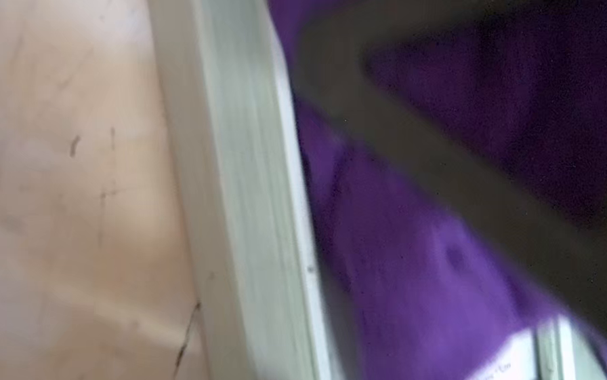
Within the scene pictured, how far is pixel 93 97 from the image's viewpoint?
8.9 centimetres

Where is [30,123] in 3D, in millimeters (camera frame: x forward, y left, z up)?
(82, 52, 12)

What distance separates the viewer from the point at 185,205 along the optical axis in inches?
3.86

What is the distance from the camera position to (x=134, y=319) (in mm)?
93

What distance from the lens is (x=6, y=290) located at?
0.260 feet

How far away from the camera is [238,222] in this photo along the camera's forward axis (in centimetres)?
9.3

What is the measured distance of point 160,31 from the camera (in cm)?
9.4

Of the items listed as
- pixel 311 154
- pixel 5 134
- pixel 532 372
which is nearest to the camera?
pixel 5 134

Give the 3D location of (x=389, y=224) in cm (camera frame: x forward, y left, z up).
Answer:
(9.6, -1.7, -0.7)

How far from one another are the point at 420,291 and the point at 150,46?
0.07 m

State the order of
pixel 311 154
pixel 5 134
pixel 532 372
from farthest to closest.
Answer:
pixel 532 372 > pixel 311 154 > pixel 5 134

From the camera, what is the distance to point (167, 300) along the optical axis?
3.80 inches

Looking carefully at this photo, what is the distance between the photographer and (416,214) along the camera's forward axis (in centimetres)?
9.4

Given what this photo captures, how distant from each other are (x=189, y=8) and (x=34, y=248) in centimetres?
5.3

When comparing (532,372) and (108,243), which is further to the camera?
(532,372)

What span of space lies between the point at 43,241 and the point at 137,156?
24mm

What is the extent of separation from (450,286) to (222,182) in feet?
0.17

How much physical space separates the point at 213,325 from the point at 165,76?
0.169ft

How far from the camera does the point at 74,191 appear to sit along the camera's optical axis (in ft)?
0.28

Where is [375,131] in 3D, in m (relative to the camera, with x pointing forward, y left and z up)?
(0.085, -0.013, 0.010)

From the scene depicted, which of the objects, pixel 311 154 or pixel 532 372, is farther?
pixel 532 372
